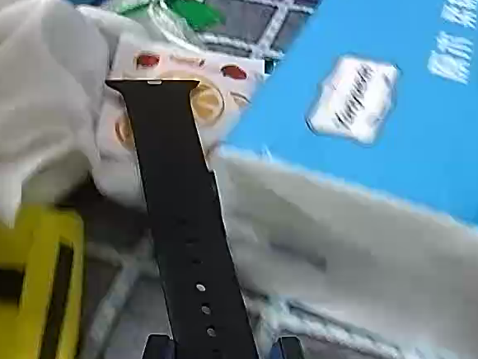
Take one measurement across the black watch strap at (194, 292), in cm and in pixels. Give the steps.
True size ≈ 1.9 cm
Opposite edges: (166, 298), (239, 283)
Size in the image = sqrt((239 - 166)^2 + (298 - 283)^2) = 75 px
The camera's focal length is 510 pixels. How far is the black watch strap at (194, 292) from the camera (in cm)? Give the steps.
Distance = focal length * true size / size in the image = 510 * 1.9 / 75 = 12.9 cm
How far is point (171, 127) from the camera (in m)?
0.156
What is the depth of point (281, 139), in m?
0.104
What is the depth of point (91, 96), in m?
0.154
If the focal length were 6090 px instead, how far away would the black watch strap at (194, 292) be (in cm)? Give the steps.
Distance = focal length * true size / size in the image = 6090 * 1.9 / 75 = 154.3 cm
